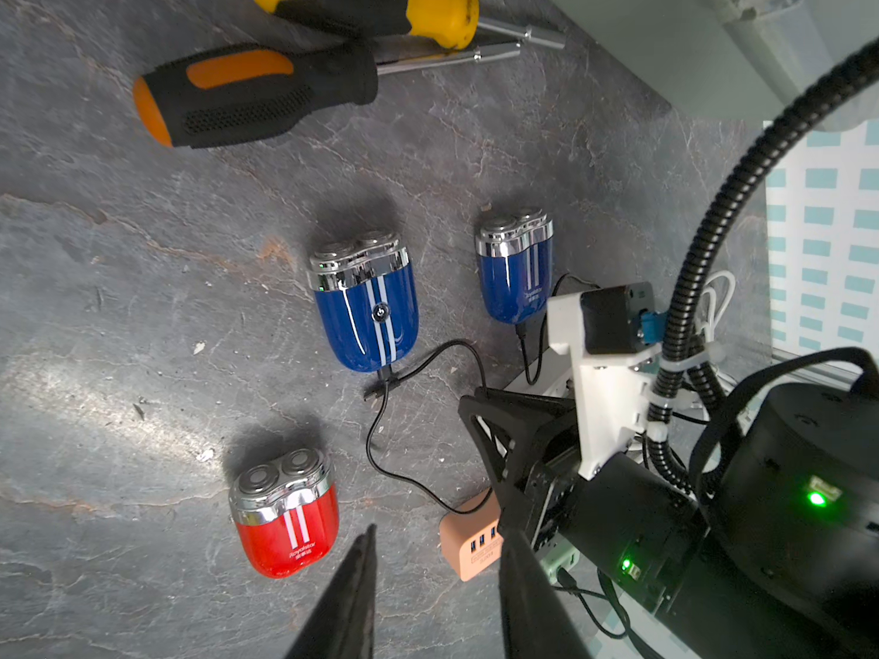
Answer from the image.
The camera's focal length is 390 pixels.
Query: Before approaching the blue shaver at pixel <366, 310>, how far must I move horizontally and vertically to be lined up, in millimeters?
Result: 35 mm to the left; 9 mm up.
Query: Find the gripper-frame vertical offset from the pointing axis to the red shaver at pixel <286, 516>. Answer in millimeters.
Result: 91 mm down.
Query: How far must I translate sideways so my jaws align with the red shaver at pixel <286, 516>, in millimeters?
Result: 82 mm to the left.
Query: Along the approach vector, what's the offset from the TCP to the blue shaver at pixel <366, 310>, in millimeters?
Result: Approx. 126 mm.
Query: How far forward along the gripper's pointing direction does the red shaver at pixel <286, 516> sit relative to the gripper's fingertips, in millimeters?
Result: Approx. 90 mm.
